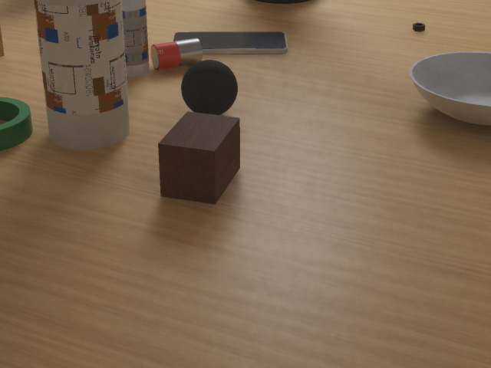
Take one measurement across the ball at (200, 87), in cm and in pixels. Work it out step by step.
Actual span ≈ 6.3 cm
Opposite edges: (181, 87), (237, 87)
Span in the image = 237 − 181 = 56 px
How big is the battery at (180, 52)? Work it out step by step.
Actual span ≈ 6.7 cm
Opposite edges: (151, 57), (202, 50)
Span in the image = √((202 − 151)² + (57 − 50)²) = 51 px
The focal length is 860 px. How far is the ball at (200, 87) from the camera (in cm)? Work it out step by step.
Distance = focal length × actual span / span in the image = 860 × 6.3 / 56 = 96.8 cm
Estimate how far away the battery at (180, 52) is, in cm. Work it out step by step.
Distance = focal length × actual span / span in the image = 860 × 6.7 / 51 = 113.0 cm
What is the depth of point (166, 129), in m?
0.96
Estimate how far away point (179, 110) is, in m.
1.01
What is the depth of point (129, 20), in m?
1.07
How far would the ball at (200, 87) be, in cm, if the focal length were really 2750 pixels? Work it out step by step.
Distance = focal length × actual span / span in the image = 2750 × 6.3 / 56 = 309.4 cm
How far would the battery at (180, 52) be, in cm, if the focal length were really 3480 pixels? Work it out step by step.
Distance = focal length × actual span / span in the image = 3480 × 6.7 / 51 = 457.2 cm
